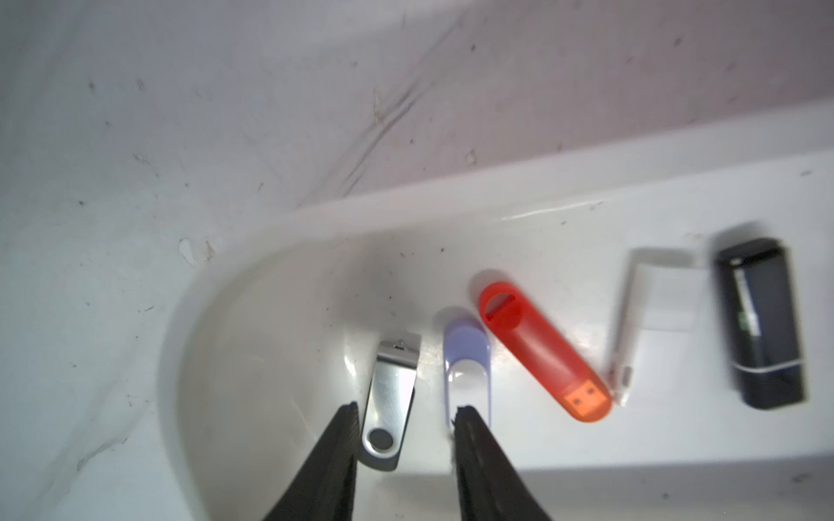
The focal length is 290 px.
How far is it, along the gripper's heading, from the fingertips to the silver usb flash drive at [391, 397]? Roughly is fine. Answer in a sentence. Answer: Along where the gripper points, the separation between its tips and the silver usb flash drive at [391, 397] is 2 centimetres.
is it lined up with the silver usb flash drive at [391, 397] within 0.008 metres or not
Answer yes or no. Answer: no
